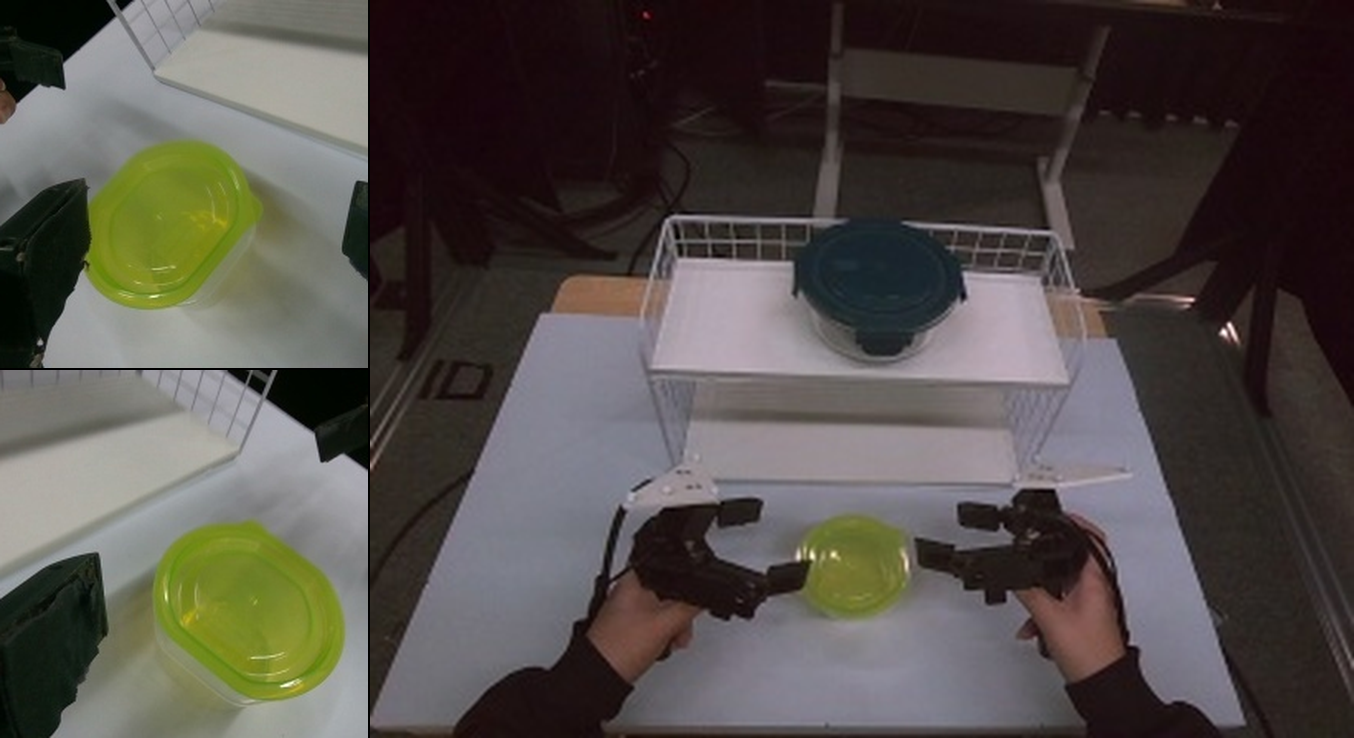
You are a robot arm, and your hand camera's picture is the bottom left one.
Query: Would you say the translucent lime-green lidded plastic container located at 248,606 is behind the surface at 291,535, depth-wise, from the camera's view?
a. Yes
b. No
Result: b
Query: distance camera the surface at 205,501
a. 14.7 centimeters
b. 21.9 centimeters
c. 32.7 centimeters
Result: c
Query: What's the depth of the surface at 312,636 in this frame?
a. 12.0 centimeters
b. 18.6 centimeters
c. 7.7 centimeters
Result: b
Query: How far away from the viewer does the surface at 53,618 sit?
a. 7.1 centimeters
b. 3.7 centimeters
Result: a
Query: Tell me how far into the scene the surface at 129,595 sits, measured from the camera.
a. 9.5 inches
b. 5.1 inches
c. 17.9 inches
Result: a
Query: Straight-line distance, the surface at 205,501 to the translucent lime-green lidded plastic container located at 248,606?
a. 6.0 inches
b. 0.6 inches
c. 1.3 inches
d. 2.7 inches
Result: a
